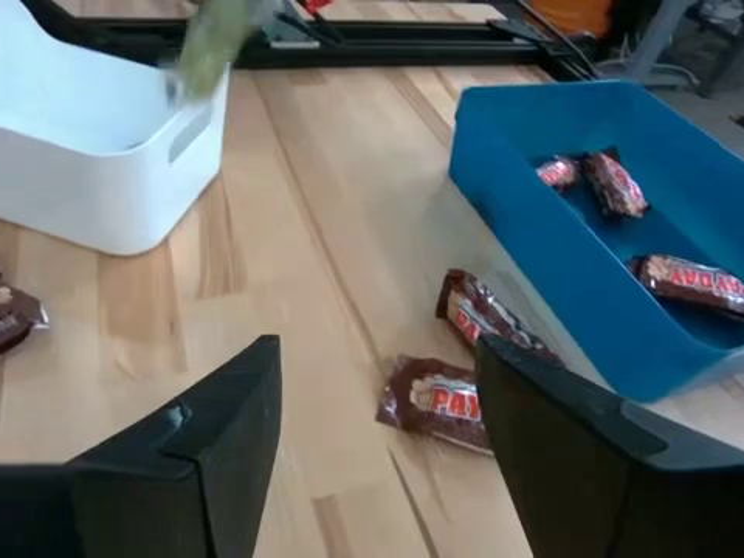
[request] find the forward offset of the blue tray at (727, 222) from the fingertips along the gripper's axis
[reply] 11.1 inches
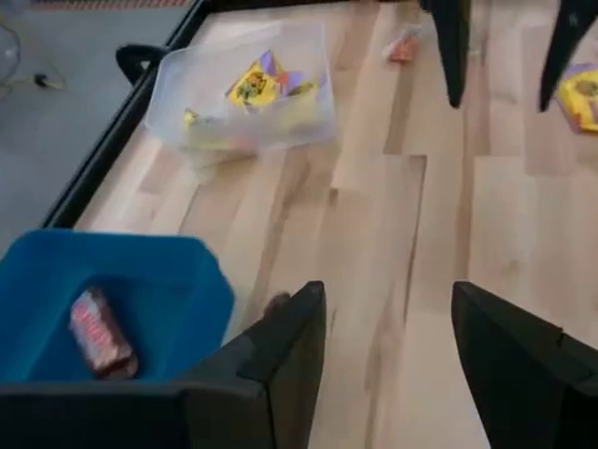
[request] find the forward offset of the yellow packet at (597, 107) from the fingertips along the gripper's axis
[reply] 11.2 inches
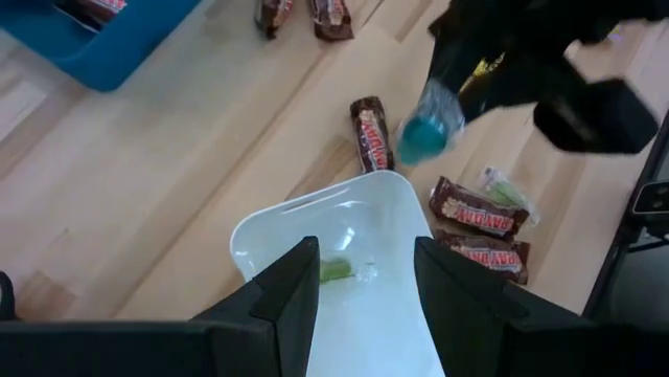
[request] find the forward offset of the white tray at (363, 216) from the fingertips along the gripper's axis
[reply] 7.6 inches
